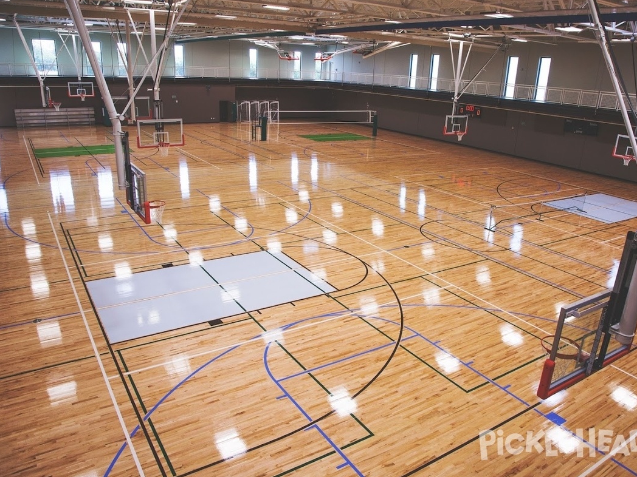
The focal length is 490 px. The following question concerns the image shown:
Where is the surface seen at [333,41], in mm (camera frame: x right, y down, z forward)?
(1277, -16649, 41491)

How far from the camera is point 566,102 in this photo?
27502mm

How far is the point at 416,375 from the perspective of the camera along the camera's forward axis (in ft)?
28.4

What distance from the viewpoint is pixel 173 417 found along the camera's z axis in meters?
7.52

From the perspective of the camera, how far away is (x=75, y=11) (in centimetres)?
1223

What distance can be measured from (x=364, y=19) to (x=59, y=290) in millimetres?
20771

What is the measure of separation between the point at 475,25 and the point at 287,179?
976 centimetres

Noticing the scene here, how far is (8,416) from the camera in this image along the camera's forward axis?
295 inches

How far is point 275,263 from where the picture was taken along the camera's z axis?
1313 cm

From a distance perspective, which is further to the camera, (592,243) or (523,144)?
(523,144)

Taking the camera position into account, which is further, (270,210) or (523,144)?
(523,144)

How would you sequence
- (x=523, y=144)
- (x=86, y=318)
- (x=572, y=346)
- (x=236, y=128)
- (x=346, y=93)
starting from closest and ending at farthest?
(x=572, y=346), (x=86, y=318), (x=523, y=144), (x=236, y=128), (x=346, y=93)

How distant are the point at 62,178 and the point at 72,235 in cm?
763

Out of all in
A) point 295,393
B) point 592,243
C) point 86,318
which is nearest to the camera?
point 295,393

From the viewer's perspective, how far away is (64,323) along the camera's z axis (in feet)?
33.0

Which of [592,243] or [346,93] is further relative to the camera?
[346,93]

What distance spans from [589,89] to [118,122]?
25.2 metres

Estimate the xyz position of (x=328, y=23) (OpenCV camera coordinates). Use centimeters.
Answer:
(56, -1163, 2662)

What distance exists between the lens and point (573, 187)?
76.4 ft

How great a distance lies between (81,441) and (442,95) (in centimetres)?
3087

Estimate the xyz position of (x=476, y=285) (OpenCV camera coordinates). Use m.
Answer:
(3.98, 1.19, 12.31)

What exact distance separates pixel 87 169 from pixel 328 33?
13849mm

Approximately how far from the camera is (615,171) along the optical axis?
25.7 m
